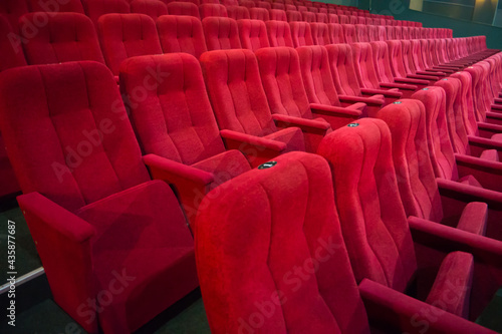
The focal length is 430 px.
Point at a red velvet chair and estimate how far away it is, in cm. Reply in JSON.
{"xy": [179, 125], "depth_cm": 227.0}
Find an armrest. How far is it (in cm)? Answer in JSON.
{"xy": [63, 255], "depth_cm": 144.9}
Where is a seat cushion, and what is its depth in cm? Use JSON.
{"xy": [453, 284], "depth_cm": 136.7}
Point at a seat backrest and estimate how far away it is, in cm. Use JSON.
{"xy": [365, 205], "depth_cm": 143.4}
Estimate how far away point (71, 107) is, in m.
1.817
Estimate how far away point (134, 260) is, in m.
1.616
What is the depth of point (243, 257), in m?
0.982
